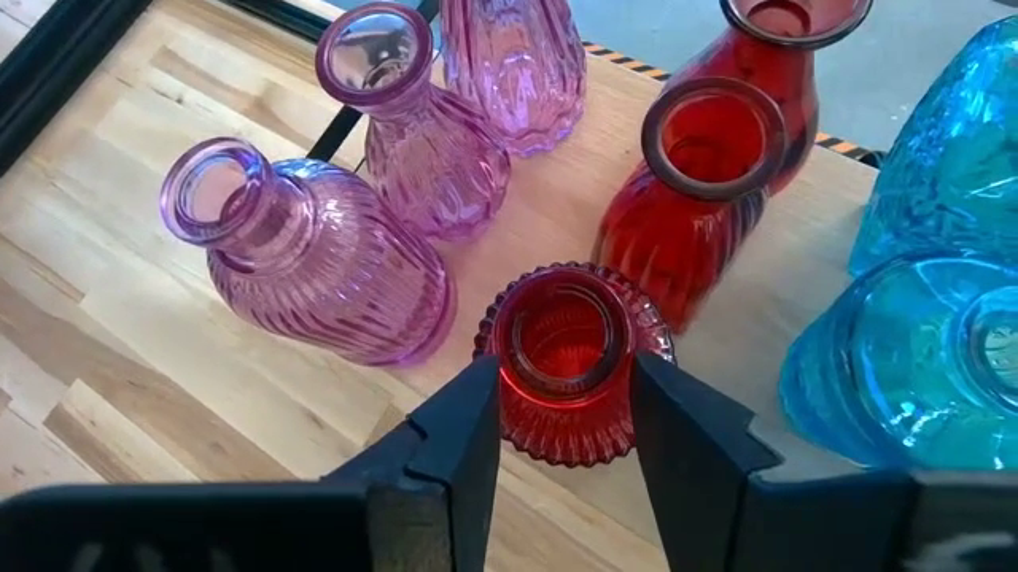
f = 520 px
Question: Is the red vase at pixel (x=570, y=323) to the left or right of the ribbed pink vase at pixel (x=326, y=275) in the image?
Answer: Right

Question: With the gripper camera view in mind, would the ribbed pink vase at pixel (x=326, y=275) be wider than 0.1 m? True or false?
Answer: False

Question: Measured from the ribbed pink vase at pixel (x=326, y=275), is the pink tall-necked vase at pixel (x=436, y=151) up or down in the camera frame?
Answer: Up

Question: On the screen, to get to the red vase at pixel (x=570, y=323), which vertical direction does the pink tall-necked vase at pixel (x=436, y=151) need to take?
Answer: Down

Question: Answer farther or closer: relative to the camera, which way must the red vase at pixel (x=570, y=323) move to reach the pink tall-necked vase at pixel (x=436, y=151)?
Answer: Farther

